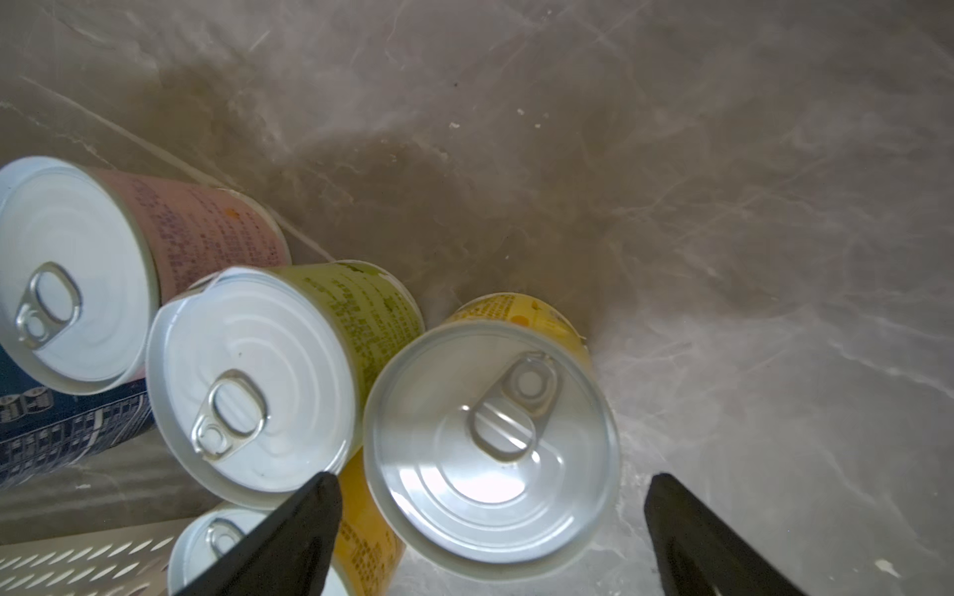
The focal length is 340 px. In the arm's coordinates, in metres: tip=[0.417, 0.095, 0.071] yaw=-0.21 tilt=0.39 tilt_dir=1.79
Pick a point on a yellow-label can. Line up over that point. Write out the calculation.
Yellow-label can: pixel (491, 448)
Where the gripper would land: (492, 476)
Offset right in the image ≈ 0.000 m
Offset up in the image ≈ 0.008 m
Image right, in the arm's axes = (cos(yaw), sin(yaw)) = (cos(-0.21), sin(-0.21)) = (0.978, -0.208)
Image up, in the arm's axes = (-sin(yaw), cos(yaw)) = (0.208, 0.978)
Move = offset right · image right + offset up · image up = 0.000 · (0.978, -0.208) + 0.008 · (0.208, 0.978) = (0.002, 0.008) m
New position = tip + move = (0.417, 0.095) + (0.002, 0.008) = (0.419, 0.103) m
Distance to move = √(0.002² + 0.008²) = 0.008 m
Lined up before the move (within 0.02 m)? 0.008 < 0.02, so yes
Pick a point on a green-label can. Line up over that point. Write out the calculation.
Green-label can: pixel (247, 371)
Where the gripper would land: (492, 476)
Offset right in the image ≈ -0.081 m
Offset up in the image ≈ 0.027 m
Image right, in the arm's axes = (cos(yaw), sin(yaw)) = (cos(-0.21), sin(-0.21)) = (0.978, -0.208)
Image up, in the arm's axes = (-sin(yaw), cos(yaw)) = (0.208, 0.978)
Move = offset right · image right + offset up · image up = -0.081 · (0.978, -0.208) + 0.027 · (0.208, 0.978) = (-0.074, 0.043) m
New position = tip + move = (0.417, 0.095) + (-0.074, 0.043) = (0.343, 0.138) m
Distance to move = √((-0.074)² + 0.043²) = 0.086 m
Lined up before the move (within 0.02 m)? 0.086 ≥ 0.02, so no
